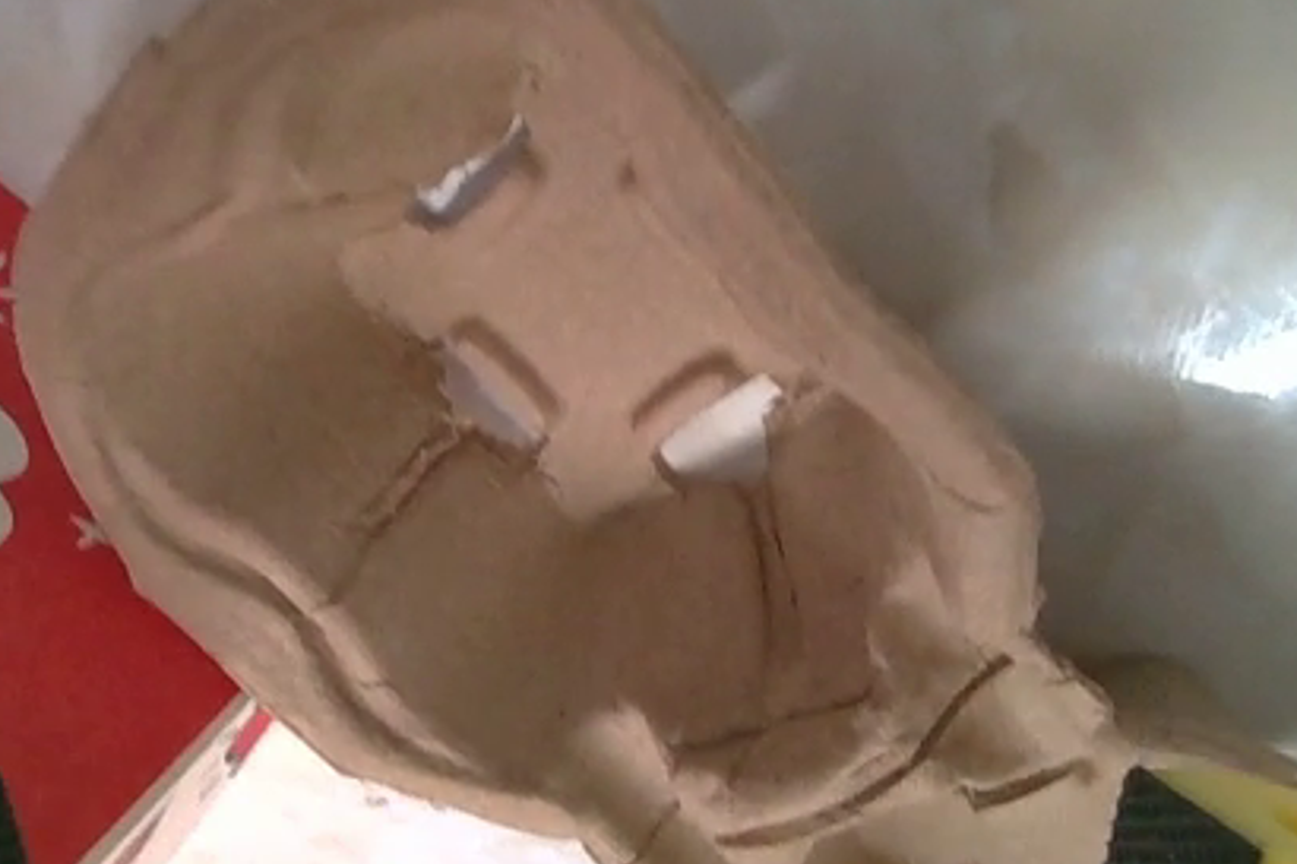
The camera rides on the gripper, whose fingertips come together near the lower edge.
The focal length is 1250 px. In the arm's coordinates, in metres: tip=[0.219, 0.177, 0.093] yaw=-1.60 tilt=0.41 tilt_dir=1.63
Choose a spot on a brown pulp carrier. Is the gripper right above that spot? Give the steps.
Brown pulp carrier: pixel (498, 476)
Going straight down, the gripper lands at: (813, 373)
Offset right in the picture ≈ -0.041 m
Offset up in the picture ≈ -0.022 m
Picture right, in the arm's axes = (cos(yaw), sin(yaw)) = (cos(-1.60), sin(-1.60)) = (-0.029, -1.000)
Picture up, in the arm's axes = (-sin(yaw), cos(yaw)) = (1.000, -0.029)
Move = offset right * picture right + offset up * picture up = -0.041 * (-0.029, -1.000) + (-0.022) * (1.000, -0.029) = (-0.021, 0.042) m
New position = tip + move = (0.219, 0.177) + (-0.021, 0.042) = (0.198, 0.219) m
Distance to move = sqrt((-0.021)^2 + 0.042^2) = 0.047 m
Lined up (within 0.02 m)? 0.047 >= 0.02, so no
